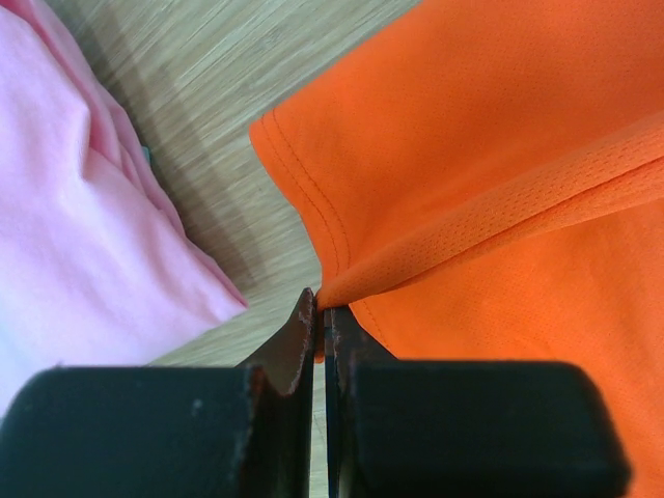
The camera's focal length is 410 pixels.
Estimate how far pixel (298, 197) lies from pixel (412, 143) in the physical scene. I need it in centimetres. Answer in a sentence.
Measured in 3D, the distance from pixel (412, 143) to pixel (298, 197) is 5.6 cm.

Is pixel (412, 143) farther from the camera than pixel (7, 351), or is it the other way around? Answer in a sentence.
Between pixel (412, 143) and pixel (7, 351), the greater distance from the camera belongs to pixel (7, 351).

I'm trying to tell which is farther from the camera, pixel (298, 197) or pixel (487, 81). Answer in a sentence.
Of the two, pixel (298, 197) and pixel (487, 81), the farther is pixel (298, 197).

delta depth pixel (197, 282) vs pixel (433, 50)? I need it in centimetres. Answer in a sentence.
Depth-wise, pixel (197, 282) exceeds pixel (433, 50) by 3.8 cm.

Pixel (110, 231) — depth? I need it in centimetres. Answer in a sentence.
The z-distance from the camera to pixel (110, 231) is 18.0 cm.

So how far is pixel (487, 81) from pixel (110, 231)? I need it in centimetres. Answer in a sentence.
The 3D distance between pixel (487, 81) and pixel (110, 231) comes to 16.8 cm.

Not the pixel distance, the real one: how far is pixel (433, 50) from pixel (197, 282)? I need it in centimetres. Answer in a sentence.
The distance of pixel (433, 50) from pixel (197, 282) is about 14.3 cm.

